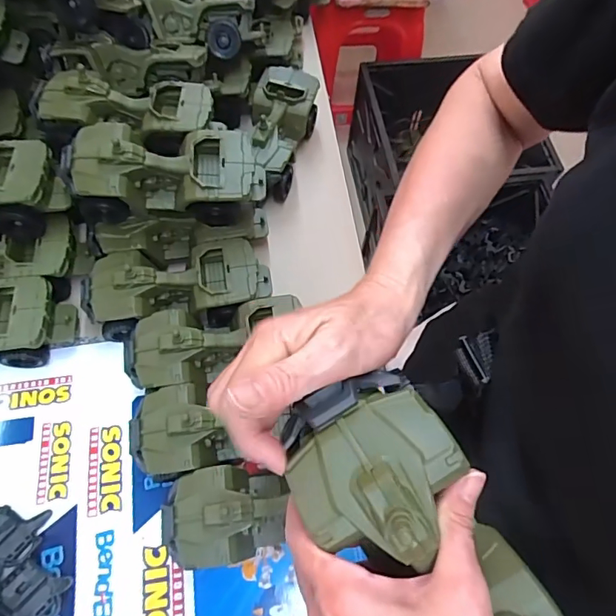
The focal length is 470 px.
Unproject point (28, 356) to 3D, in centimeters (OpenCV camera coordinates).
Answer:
(-28.9, 5.0, 48.9)

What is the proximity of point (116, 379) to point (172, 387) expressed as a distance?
0.341 ft

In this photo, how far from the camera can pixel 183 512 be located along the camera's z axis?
40.3 cm

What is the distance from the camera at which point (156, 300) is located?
0.507m

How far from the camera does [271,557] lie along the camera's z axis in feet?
1.468

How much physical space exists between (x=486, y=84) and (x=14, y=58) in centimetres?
53.6

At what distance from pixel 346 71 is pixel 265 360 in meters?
1.683

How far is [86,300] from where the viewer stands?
0.486 meters

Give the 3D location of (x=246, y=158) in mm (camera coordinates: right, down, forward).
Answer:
(-61, -150, 475)

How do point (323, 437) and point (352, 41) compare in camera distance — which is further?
point (352, 41)

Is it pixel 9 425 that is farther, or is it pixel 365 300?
pixel 9 425

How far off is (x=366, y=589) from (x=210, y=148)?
1.386 feet

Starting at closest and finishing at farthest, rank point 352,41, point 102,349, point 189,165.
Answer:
point 189,165 < point 102,349 < point 352,41

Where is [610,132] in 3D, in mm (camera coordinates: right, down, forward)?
(129, -75, 202)

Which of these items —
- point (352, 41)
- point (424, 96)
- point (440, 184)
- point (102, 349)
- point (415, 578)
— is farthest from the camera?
point (352, 41)

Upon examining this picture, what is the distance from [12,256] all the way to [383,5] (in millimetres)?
1075

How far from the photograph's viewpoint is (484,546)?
0.244m

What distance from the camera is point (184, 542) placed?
39.4 cm

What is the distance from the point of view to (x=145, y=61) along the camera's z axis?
1.751ft

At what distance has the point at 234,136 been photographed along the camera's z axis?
1.581 ft

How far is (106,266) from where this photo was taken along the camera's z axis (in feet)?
1.625

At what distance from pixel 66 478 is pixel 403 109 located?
132.9 cm

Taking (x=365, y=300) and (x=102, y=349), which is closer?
(x=365, y=300)
